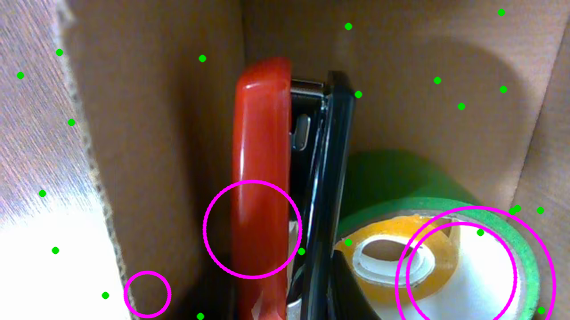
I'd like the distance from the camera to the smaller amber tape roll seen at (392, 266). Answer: The smaller amber tape roll seen at (392, 266) has a depth from the camera of 6.0 inches.
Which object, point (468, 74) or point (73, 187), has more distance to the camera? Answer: Depth comparison of point (468, 74) and point (73, 187): the farther is point (73, 187).
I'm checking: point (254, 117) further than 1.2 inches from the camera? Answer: Yes
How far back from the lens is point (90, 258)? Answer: The camera sees point (90, 258) at a depth of 6.9 inches.
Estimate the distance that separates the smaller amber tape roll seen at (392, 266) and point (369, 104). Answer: The actual distance between the smaller amber tape roll seen at (392, 266) and point (369, 104) is close to 3.4 inches.
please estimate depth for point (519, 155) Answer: In this image, the depth of point (519, 155) is roughly 5.4 inches.
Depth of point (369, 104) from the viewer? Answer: The distance from the camera to point (369, 104) is 5.2 inches.
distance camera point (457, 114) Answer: Along the camera's viewing axis, point (457, 114) is 5.2 inches out.
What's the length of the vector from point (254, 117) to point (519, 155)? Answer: The distance separating point (254, 117) and point (519, 155) is roughly 5.6 inches.
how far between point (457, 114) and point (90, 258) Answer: The vector from point (457, 114) to point (90, 258) has a length of 8.6 inches.
